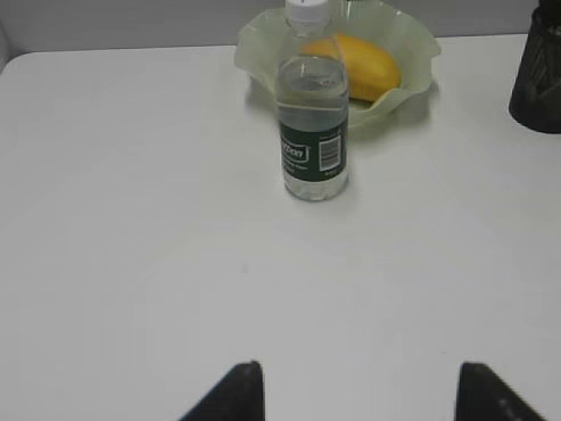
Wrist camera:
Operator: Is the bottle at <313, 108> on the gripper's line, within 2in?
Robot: yep
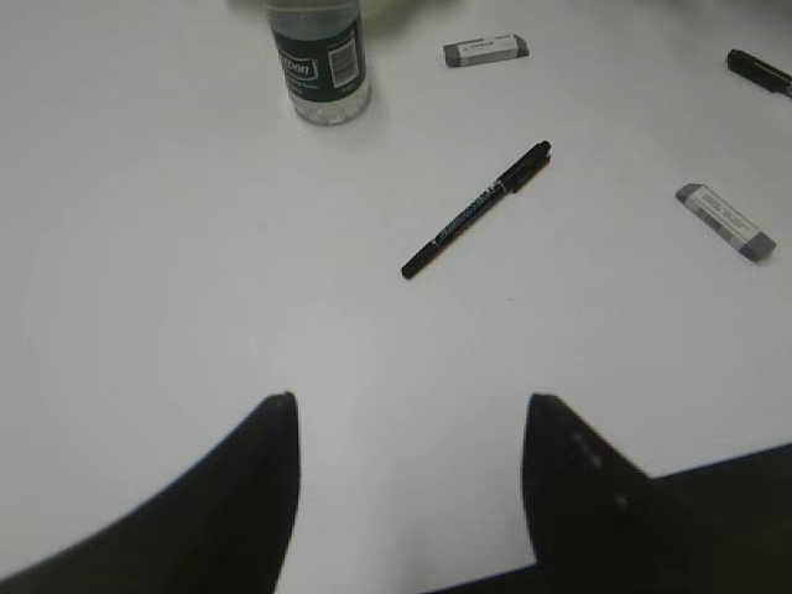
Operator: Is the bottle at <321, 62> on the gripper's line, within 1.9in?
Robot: nope
